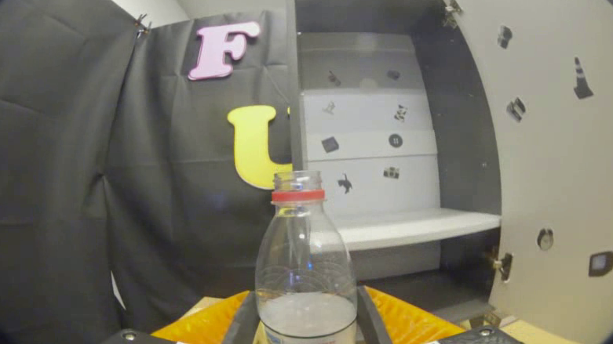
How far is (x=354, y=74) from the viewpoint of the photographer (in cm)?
67.2

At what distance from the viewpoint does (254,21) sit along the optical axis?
93.8 cm

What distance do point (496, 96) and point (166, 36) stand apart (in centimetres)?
130.0

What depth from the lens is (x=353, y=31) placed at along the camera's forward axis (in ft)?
2.23

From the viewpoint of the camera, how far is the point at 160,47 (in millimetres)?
883

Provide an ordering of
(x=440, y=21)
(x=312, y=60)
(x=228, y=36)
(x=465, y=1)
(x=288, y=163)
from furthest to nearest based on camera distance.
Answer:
(x=228, y=36)
(x=288, y=163)
(x=312, y=60)
(x=440, y=21)
(x=465, y=1)

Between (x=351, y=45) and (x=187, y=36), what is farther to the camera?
(x=187, y=36)

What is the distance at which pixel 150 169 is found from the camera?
0.77 metres

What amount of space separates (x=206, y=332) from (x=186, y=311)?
0.98 metres

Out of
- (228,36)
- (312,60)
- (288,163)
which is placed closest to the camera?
(312,60)

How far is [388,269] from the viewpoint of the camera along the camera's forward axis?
0.61 m

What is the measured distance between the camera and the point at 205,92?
841 mm

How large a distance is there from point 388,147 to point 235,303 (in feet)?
1.97

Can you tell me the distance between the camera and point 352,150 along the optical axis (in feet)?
2.11

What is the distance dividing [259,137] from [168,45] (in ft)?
2.35

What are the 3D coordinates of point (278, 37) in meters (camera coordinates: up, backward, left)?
(0.649, -0.919, 0.122)

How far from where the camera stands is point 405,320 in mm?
98

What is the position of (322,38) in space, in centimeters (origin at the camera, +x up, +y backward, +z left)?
(48.4, -69.3, -4.9)

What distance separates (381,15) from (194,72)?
0.73 m

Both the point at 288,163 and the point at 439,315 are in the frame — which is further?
the point at 288,163

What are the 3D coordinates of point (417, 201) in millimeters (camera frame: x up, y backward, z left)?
(-93, -630, -302)

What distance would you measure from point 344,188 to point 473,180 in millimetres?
320

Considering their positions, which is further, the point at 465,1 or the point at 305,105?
the point at 305,105
